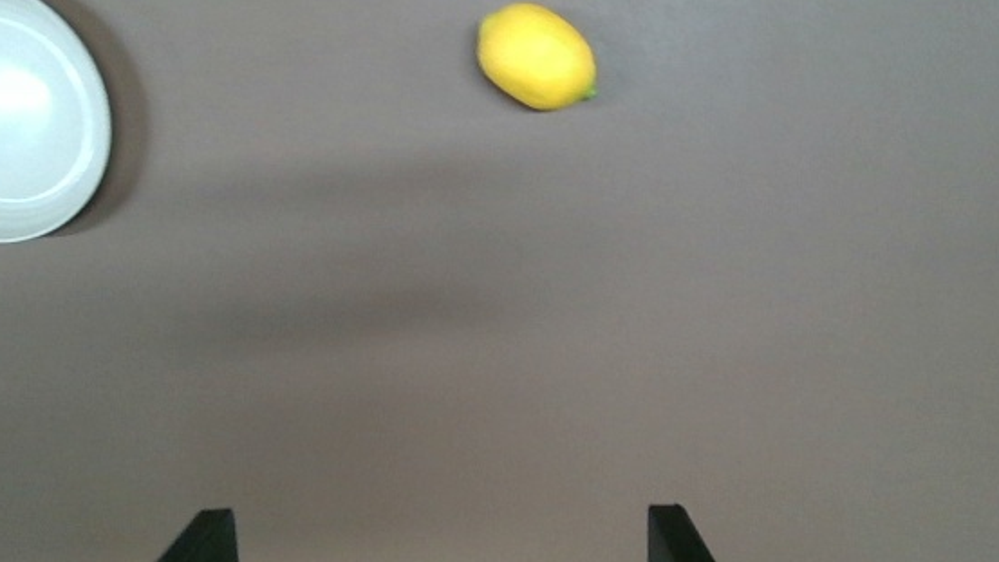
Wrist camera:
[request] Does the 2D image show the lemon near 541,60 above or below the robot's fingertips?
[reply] Above
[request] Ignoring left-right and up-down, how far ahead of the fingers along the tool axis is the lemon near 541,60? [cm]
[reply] 31.4 centimetres
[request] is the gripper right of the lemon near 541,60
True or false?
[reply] False
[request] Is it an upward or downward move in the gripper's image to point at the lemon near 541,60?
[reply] Up
